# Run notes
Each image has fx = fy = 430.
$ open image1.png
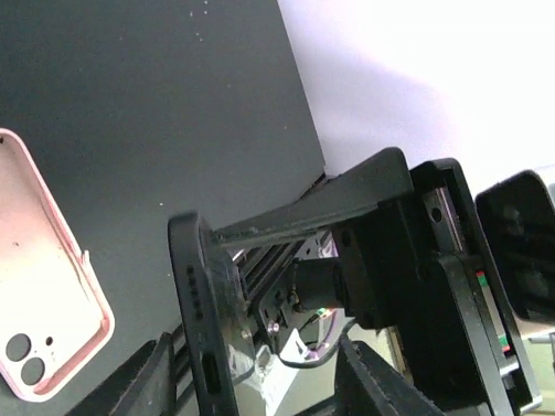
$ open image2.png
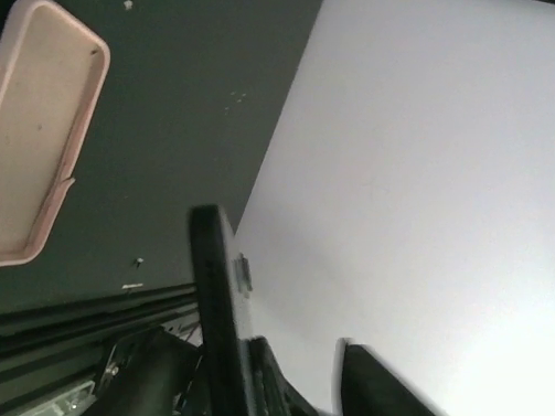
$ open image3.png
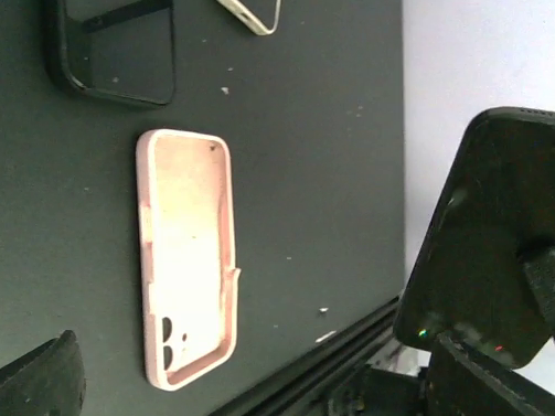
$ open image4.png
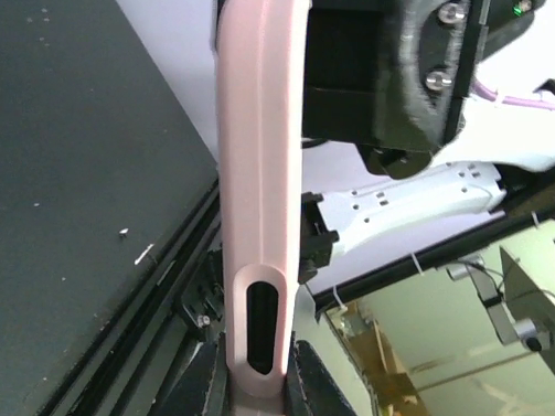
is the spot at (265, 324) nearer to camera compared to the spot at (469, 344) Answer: Yes.
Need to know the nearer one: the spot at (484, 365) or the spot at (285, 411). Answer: The spot at (285, 411).
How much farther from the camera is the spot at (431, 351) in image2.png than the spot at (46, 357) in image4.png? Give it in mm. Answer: 503 mm.
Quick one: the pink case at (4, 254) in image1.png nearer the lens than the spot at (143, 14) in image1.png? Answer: Yes.
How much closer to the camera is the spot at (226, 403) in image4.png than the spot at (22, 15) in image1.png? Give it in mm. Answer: 198 mm.
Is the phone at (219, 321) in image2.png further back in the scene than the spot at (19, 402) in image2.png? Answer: No.
